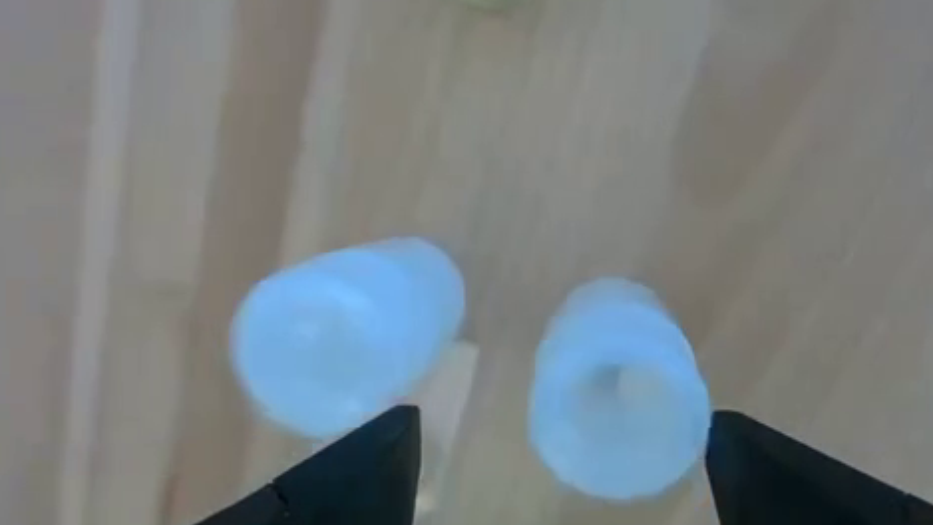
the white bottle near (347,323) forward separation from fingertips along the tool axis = 1.2 cm
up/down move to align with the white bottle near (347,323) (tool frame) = up 1.7 cm
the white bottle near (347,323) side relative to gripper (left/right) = left
